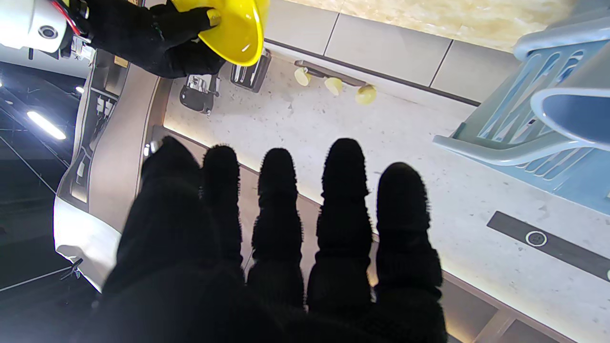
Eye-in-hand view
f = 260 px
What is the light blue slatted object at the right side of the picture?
It appears to be a dish rack.
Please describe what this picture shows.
The picture shows a sideways view of a kitchen-like counter with a light blue dish rack, a black robotic hand in the foreground, and another black hand holding a yellow bowl.
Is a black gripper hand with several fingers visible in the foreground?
Yes, a black hand with several fingers is visible in the foreground.
How much farther into the scene does pixel (x=302, y=194) lie than the yellow bowl seen at (x=236, y=28)? Reply in plain English.
14.7in more distance.
Are the camera and the dishrack seen at (x=548, y=114) more than 20in apart? True or false?
false
From the camera, how far is pixel (x=175, y=37)? Reply in plain English.
That's 10.2in.
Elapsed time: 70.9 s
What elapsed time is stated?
70.9 seconds
